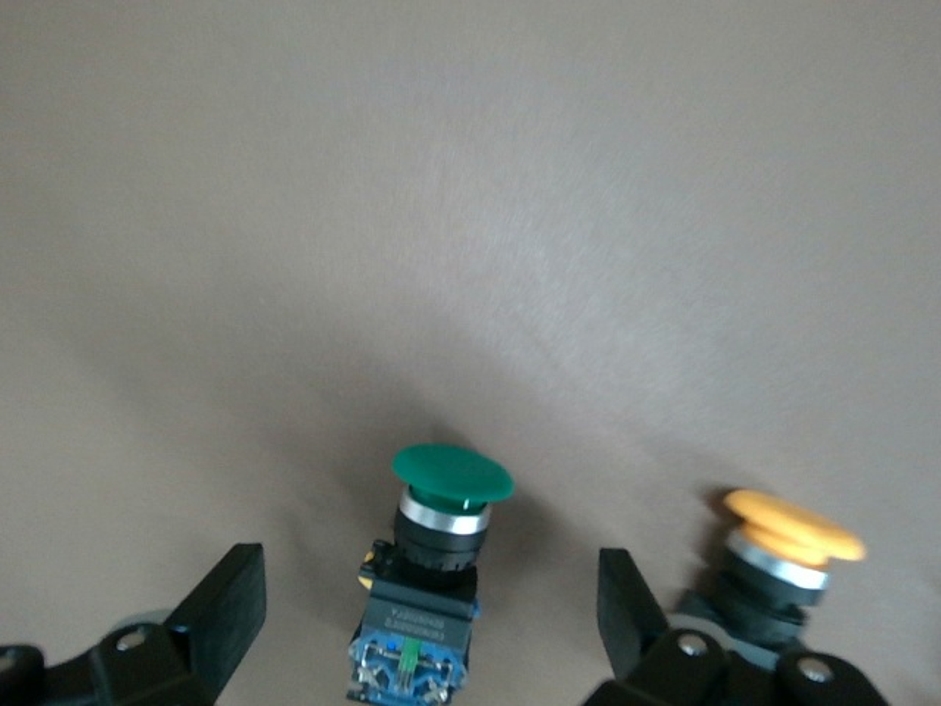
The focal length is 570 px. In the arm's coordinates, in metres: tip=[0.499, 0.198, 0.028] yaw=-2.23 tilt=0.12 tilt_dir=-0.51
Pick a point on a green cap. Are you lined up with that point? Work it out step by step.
Green cap: at (452, 478)
Where the gripper would land: (438, 552)
Gap right in the image: about 0.004 m
Gap up in the image: about 0.022 m
Image right, in the arm's axes = (cos(yaw), sin(yaw)) = (cos(-2.23), sin(-2.23)) = (-0.612, -0.790)
Image up, in the arm's axes = (-sin(yaw), cos(yaw)) = (0.790, -0.612)
Move = gap right * image right + gap up * image up = 0.004 * (-0.612, -0.790) + 0.022 * (0.790, -0.612) = (0.015, -0.017) m
Target = tip + move = (0.499, 0.198) + (0.015, -0.017) = (0.514, 0.181) m
Length of the move = sqrt(0.015^2 + (-0.017)^2) = 0.023 m
Lined up (within 0.02 m)? 0.023 >= 0.02, so no
